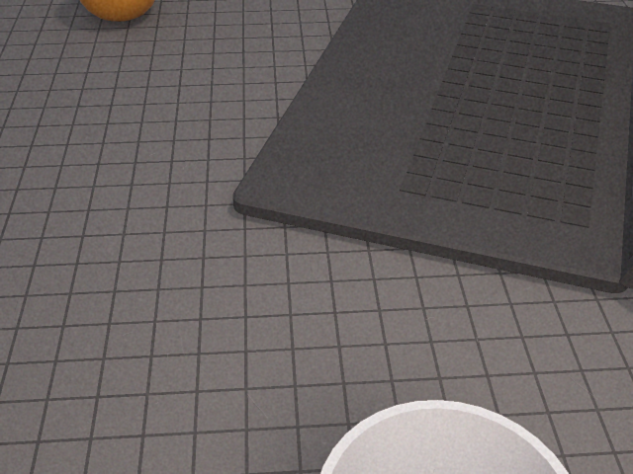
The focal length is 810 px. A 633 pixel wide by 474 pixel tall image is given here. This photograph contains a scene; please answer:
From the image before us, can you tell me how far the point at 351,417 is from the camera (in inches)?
15.03

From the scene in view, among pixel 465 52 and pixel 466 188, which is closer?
pixel 466 188

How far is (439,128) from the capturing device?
53.9 cm

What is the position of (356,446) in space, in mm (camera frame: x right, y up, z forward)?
(12, -62, 240)

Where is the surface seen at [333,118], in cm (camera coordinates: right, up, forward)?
(1.2, 8.1, 55.0)

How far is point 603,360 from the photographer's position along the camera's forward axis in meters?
0.408

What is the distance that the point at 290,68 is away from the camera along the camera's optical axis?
2.043ft

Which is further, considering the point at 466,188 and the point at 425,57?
the point at 425,57

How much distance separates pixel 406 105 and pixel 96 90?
0.227 meters

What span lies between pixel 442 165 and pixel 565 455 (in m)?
0.205

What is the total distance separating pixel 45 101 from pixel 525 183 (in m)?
0.341

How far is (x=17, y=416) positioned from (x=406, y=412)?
218 millimetres

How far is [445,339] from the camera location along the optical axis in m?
0.418

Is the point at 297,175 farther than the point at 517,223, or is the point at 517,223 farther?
the point at 297,175

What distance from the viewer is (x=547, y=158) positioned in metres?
0.515

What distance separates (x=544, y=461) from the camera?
234mm

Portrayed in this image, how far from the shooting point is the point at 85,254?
465 millimetres

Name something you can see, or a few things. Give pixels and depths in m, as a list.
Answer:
- laptop (466,137): 0.531 m
